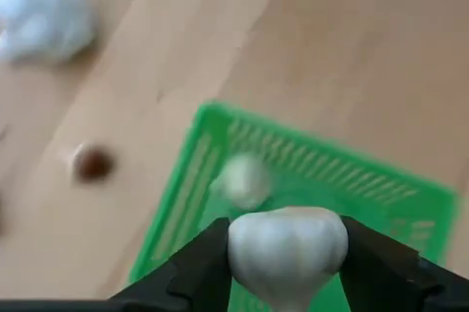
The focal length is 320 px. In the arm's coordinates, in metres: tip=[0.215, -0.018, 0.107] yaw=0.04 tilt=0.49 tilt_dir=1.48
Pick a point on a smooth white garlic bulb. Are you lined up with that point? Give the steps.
Smooth white garlic bulb: at (287, 248)
Spot straight below the gripper: (280, 235)
Offset right in the picture: about -0.002 m
Offset up in the picture: about -0.003 m
Picture right, in the arm's axes = (cos(yaw), sin(yaw)) = (cos(0.04), sin(0.04)) = (0.999, 0.040)
Picture up, in the arm's axes = (-sin(yaw), cos(yaw)) = (-0.040, 0.999)
Move = offset right * picture right + offset up * picture up = -0.002 * (0.999, 0.040) + (-0.003) * (-0.040, 0.999) = (-0.002, -0.003) m
Goal = tip + move = (0.215, -0.018) + (-0.002, -0.003) = (0.213, -0.021) m
Distance to move = sqrt((-0.002)^2 + (-0.003)^2) = 0.004 m
Lined up (within 0.02 m)? 0.004 < 0.02, so yes
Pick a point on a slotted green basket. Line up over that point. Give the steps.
Slotted green basket: at (367, 212)
Spot straight below the gripper: (280, 235)
Offset right in the picture: about 0.080 m
Offset up in the picture: about 0.013 m
Picture right, in the arm's axes = (cos(yaw), sin(yaw)) = (cos(0.04), sin(0.04)) = (0.999, 0.040)
Picture up, in the arm's axes = (-sin(yaw), cos(yaw)) = (-0.040, 0.999)
Move = offset right * picture right + offset up * picture up = 0.080 * (0.999, 0.040) + 0.013 * (-0.040, 0.999) = (0.079, 0.016) m
Goal = tip + move = (0.215, -0.018) + (0.079, 0.016) = (0.294, -0.002) m
Distance to move = sqrt(0.079^2 + 0.016^2) = 0.081 m
Lined up before moving (within 0.02 m)? 0.081 >= 0.02, so no
